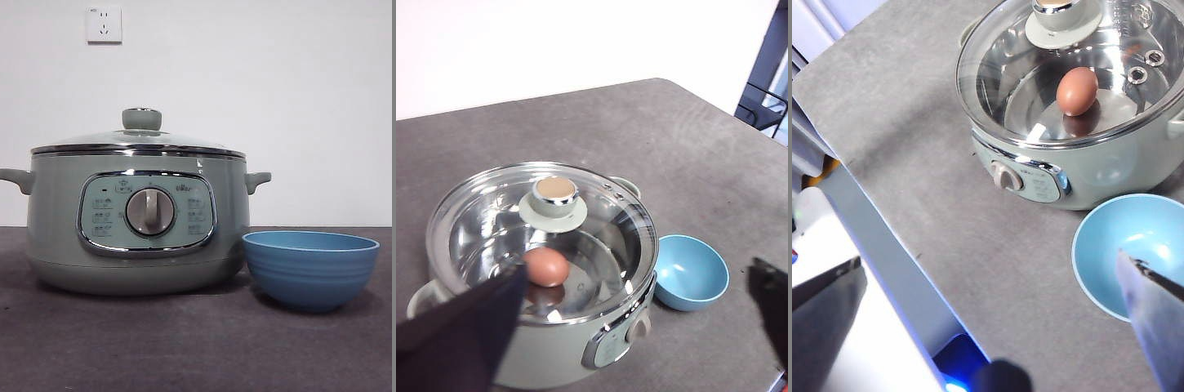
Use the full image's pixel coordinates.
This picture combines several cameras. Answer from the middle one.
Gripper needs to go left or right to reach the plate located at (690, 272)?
That's right.
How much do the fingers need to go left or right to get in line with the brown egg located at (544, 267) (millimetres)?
It comes to 111 mm to the left.
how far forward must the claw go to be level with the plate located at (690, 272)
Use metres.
Approx. 0.370 m.
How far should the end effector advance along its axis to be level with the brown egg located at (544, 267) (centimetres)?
Around 26.6 cm to go.
